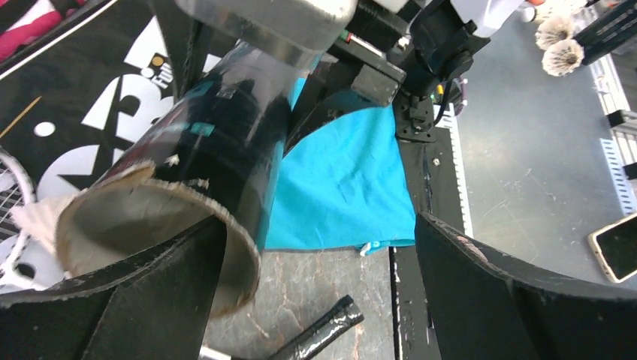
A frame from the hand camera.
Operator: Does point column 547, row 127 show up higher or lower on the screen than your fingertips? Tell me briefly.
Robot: Point column 547, row 127 is higher in the picture.
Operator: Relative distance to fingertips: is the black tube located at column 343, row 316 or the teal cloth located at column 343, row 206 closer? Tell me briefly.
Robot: It's the black tube.
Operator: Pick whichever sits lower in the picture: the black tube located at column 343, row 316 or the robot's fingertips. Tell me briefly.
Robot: In the picture, the black tube located at column 343, row 316 appears lower than the robot's fingertips.
